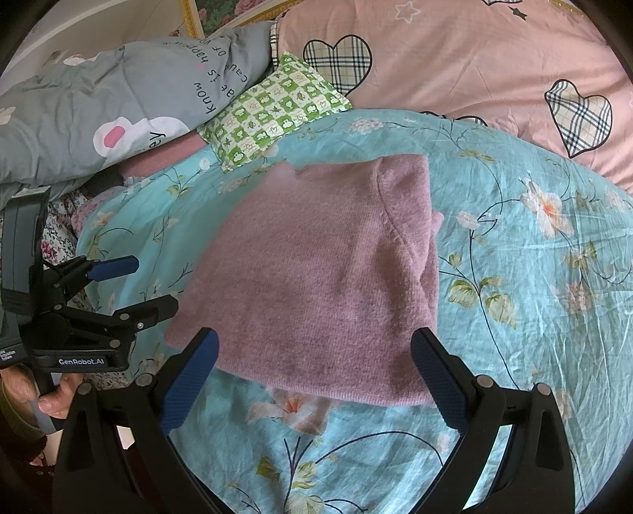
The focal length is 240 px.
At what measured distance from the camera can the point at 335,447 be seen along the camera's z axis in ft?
0.44

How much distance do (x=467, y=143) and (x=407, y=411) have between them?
43.8cm

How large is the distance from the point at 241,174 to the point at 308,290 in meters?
0.39

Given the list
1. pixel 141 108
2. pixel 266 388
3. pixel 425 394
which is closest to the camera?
pixel 425 394

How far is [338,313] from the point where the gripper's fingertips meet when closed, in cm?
4.0

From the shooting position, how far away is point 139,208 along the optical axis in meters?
0.41

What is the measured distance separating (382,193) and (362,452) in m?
0.22

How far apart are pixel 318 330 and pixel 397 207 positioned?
0.425 ft

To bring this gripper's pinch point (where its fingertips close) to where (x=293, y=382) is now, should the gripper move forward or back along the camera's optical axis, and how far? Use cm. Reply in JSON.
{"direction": "forward", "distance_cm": 2.1}

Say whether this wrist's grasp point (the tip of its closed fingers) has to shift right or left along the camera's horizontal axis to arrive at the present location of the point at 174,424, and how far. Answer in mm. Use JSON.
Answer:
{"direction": "left", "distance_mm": 49}

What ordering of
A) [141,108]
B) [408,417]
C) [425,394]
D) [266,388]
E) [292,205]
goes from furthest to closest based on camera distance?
[141,108], [292,205], [266,388], [408,417], [425,394]

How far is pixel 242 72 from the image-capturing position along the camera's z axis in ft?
1.58

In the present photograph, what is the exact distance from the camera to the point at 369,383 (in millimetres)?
136

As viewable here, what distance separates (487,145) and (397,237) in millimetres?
346

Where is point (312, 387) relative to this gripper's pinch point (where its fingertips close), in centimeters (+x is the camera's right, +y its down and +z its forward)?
(-0.2, 4.6, 1.6)

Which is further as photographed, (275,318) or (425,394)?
(275,318)

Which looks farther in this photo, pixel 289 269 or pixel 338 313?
pixel 289 269

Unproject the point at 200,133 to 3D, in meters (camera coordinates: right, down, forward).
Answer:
(-0.316, -0.357, 0.560)

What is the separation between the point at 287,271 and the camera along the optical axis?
0.19 m

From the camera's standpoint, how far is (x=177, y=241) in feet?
1.12

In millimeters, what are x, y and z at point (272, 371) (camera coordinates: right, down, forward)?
(-29, 78, 157)

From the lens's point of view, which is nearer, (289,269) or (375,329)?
(375,329)

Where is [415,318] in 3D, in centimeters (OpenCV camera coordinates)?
(6.4, 3.6, 14.0)

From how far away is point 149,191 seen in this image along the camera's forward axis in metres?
0.43

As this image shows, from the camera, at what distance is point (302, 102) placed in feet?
1.67

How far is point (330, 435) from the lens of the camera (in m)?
0.14

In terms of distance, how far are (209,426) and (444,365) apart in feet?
0.64
